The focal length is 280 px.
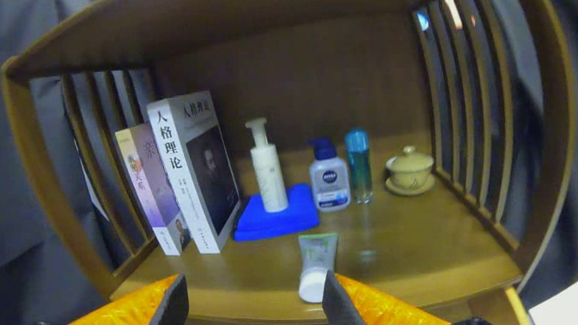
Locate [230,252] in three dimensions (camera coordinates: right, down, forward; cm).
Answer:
(-8.6, 15.6, 39.7)

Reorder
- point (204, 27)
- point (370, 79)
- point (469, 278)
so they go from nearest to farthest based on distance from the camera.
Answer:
point (469, 278)
point (204, 27)
point (370, 79)

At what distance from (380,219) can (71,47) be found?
50.3 cm

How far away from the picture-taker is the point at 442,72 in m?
0.38

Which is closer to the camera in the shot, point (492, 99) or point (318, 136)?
point (492, 99)

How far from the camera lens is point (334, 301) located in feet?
0.40

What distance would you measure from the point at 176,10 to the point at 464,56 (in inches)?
14.64

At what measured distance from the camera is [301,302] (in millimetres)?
278

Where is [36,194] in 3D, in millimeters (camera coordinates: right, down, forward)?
(-298, 42, 232)

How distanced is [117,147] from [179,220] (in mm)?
173

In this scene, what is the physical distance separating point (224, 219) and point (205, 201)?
6.7 cm

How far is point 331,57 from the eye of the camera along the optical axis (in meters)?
0.49

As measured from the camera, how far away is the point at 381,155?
53.4 centimetres

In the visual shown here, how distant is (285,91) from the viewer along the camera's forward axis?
1.697ft

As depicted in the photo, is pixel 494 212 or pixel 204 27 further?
pixel 204 27

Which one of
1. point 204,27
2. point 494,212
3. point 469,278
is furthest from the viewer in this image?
point 204,27

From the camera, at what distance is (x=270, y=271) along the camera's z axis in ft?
1.12

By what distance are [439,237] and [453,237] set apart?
0.02m

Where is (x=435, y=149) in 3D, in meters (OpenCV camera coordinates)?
(0.288, -0.030, 0.500)

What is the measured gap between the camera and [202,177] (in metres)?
0.39

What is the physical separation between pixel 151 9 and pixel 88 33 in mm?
76

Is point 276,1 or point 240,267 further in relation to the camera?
point 240,267

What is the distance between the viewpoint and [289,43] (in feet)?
1.59
